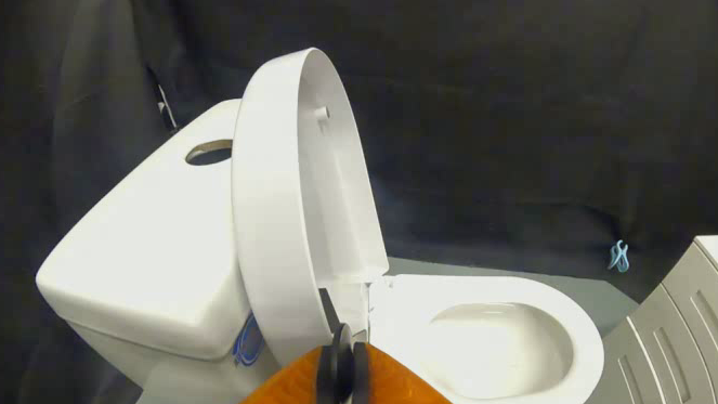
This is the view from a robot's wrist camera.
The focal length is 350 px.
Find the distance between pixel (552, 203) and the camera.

106.3 centimetres.

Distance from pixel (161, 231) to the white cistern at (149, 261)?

2.9 centimetres.

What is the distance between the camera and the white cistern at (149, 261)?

17.9 centimetres.

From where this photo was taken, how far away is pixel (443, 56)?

79.7 centimetres.

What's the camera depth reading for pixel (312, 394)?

10.0 centimetres.

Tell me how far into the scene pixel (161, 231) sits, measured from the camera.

20.2 centimetres.

